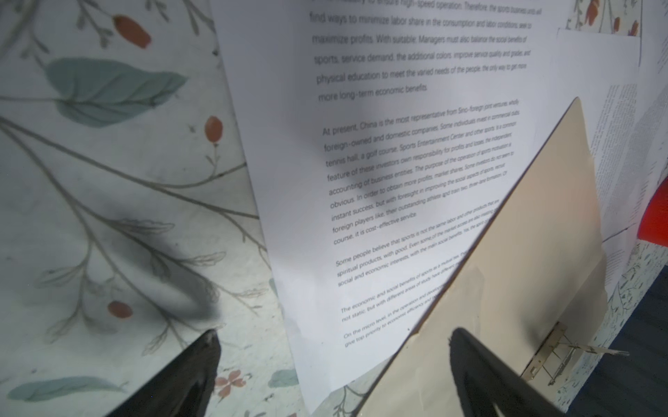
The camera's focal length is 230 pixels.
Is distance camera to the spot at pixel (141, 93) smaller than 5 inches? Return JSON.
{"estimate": true}
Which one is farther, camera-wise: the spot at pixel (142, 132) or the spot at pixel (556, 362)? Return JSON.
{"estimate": "spot at pixel (556, 362)"}
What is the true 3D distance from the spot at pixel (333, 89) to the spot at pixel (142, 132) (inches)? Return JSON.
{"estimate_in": 3}
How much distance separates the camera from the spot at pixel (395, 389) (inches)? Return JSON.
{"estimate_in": 7}
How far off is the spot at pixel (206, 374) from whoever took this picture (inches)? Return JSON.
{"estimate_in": 3}
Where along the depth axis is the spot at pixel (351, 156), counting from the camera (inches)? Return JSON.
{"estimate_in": 4}
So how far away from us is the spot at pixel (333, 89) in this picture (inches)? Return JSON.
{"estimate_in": 4}
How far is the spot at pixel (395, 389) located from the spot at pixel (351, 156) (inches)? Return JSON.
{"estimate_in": 7}
